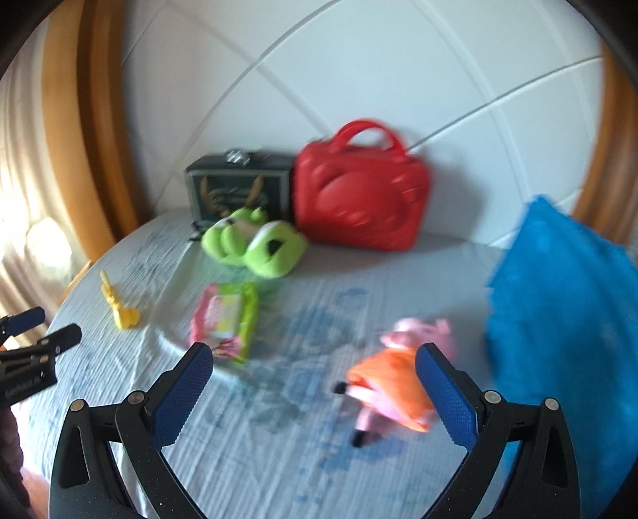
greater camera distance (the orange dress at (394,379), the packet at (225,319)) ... the packet
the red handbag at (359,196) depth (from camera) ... 44.8 centimetres
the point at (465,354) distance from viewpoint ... 38.6 centimetres
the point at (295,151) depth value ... 55.1 centimetres
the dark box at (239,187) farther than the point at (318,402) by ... 18.4 centimetres
